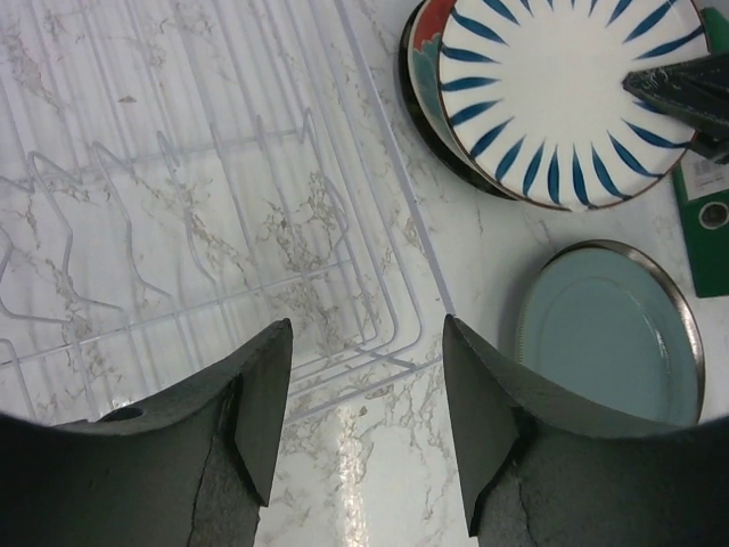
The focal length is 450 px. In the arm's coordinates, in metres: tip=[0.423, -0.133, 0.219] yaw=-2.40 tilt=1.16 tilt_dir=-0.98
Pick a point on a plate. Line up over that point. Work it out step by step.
Plate: pixel (542, 114)
Spot straight below the gripper: (279, 364)
Error right in the image ≈ 0.173 m
Error up in the image ≈ 0.183 m
Image right, in the arm's axes = (cos(yaw), sin(yaw)) = (cos(-2.40), sin(-2.40)) = (-0.737, -0.675)
Image up, in the arm's axes = (-sin(yaw), cos(yaw)) = (0.675, -0.737)
Move = error right × image right + error up × image up = 0.173 × (-0.737, -0.675) + 0.183 × (0.675, -0.737) = (-0.004, -0.252) m
New position = tip + move = (0.423, -0.133) + (-0.004, -0.252) = (0.419, -0.385) m
Length of the move = √((-0.004)² + (-0.252)²) = 0.252 m
Lined up before the move (within 0.02 m)? 0.252 ≥ 0.02, so no
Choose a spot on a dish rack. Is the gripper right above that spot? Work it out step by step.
Dish rack: pixel (206, 187)
Spot straight below the gripper: (279, 364)
Error right in the image ≈ -0.064 m
Error up in the image ≈ 0.130 m
Image right, in the arm's axes = (cos(yaw), sin(yaw)) = (cos(-2.40), sin(-2.40)) = (-0.737, -0.675)
Image up, in the arm's axes = (-sin(yaw), cos(yaw)) = (0.675, -0.737)
Move = error right × image right + error up × image up = -0.064 × (-0.737, -0.675) + 0.130 × (0.675, -0.737) = (0.135, -0.053) m
New position = tip + move = (0.423, -0.133) + (0.135, -0.053) = (0.558, -0.186) m
Length of the move = √(0.135² + (-0.053)²) = 0.145 m
Lined up (within 0.02 m)? 0.145 ≥ 0.02, so no
